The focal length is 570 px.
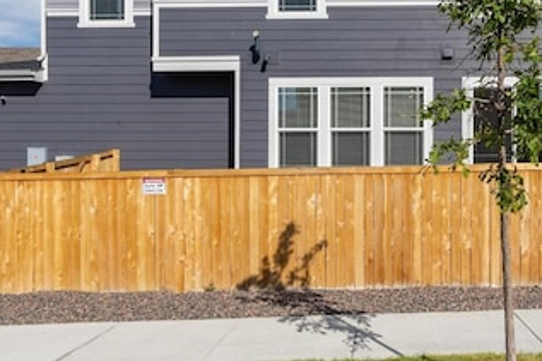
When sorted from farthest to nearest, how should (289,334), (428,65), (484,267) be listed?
(428,65) → (484,267) → (289,334)

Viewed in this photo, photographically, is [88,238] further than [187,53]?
No

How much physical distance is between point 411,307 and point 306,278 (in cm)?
156

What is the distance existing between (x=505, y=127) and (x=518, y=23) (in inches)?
28.3

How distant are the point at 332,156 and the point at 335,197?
3197mm

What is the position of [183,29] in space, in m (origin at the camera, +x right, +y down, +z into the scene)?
(-1.57, -2.82, 10.95)

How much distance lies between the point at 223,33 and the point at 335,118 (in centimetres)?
264

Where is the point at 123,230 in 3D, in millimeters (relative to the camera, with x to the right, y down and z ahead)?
(-1860, 637, 7842)

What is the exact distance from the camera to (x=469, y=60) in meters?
9.94

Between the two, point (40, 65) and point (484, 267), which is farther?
point (40, 65)

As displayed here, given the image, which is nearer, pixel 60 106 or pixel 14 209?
pixel 14 209

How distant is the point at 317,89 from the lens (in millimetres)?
10489

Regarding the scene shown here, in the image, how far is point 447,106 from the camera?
3.68 m

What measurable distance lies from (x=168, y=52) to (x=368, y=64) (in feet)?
12.3

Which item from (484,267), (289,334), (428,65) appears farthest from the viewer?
(428,65)

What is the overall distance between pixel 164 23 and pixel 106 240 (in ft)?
15.9

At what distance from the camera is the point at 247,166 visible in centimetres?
1066

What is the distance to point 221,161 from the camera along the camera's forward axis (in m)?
11.2

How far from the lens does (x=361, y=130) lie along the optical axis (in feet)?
34.0

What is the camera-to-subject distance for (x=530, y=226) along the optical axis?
684 centimetres

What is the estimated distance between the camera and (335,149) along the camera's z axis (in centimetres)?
1044

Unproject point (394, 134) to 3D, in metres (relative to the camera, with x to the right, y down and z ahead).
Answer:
(2.29, -0.86, 10.26)

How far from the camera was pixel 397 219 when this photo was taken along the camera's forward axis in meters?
7.17
